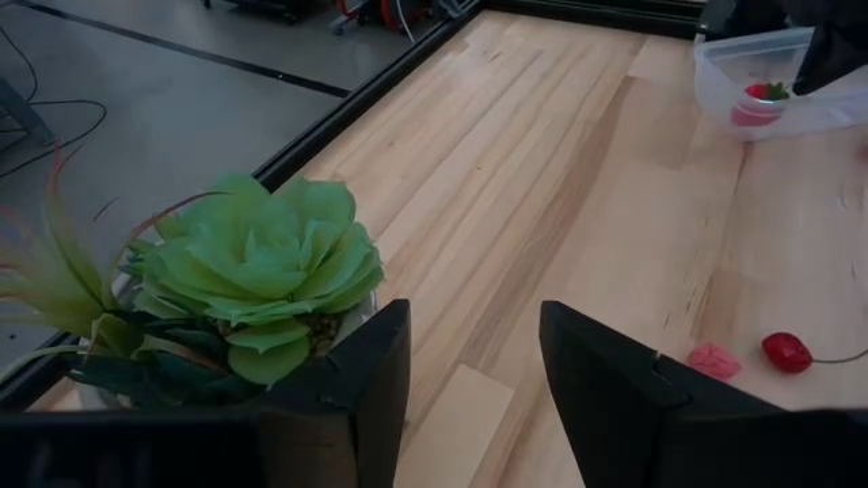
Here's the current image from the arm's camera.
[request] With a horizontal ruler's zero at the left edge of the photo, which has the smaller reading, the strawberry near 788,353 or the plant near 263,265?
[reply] the plant
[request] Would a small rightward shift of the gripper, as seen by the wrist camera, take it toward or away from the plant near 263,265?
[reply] away from
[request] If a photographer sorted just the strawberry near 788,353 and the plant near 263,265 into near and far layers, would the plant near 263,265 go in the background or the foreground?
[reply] the foreground
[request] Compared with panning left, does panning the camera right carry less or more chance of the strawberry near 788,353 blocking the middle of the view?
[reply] more
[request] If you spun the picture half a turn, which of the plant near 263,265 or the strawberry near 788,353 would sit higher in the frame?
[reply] the strawberry
